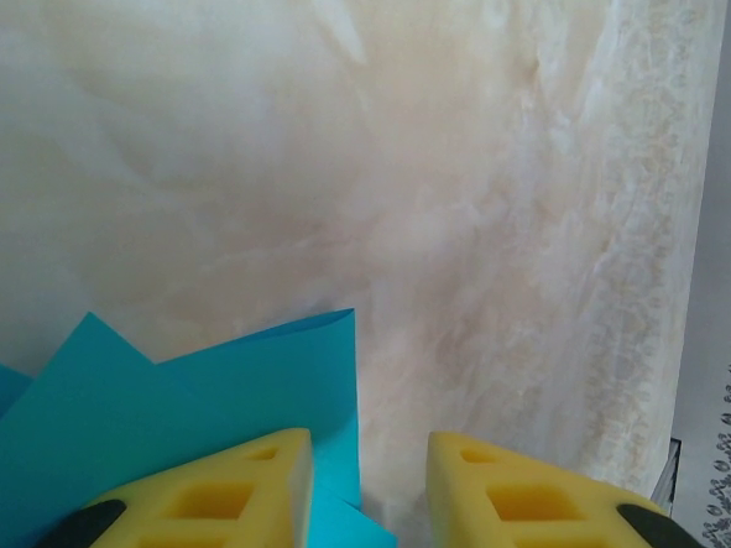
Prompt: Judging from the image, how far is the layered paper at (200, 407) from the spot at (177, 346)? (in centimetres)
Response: 1.0 cm.

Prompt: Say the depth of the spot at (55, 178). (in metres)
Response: 0.061 m.

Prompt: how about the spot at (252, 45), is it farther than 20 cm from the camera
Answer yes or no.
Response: No.

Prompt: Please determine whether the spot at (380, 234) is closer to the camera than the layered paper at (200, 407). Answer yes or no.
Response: No.

